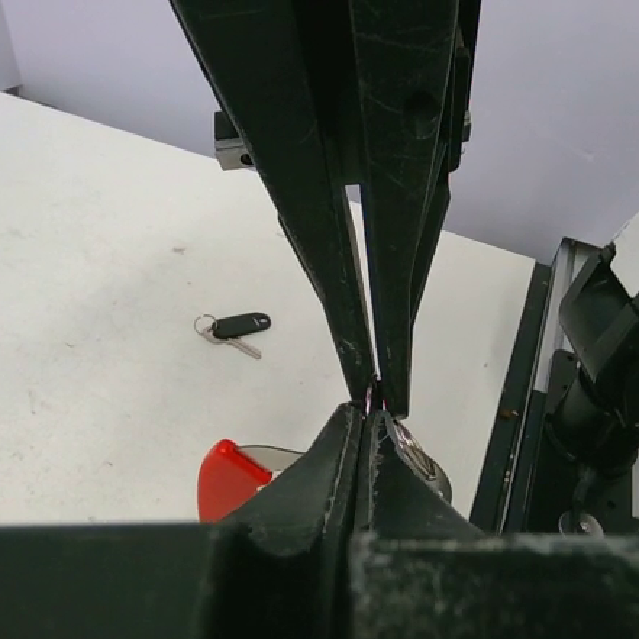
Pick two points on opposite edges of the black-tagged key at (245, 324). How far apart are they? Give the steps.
Physical size ≈ 4.8 cm
Opposite edges: (211, 332), (269, 319)
Size in pixels = √((269 - 211)² + (332 - 319)²) = 59 px
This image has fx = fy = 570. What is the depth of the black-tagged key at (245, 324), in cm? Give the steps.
Distance from the camera = focal length · physical size / size in pixels = 570 · 4.8 / 59 = 46.4 cm
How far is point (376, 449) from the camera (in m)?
0.111
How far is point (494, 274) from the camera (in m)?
0.582
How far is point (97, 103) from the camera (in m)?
0.733
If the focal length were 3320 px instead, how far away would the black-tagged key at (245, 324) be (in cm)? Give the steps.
Distance from the camera = focal length · physical size / size in pixels = 3320 · 4.8 / 59 = 270.1 cm
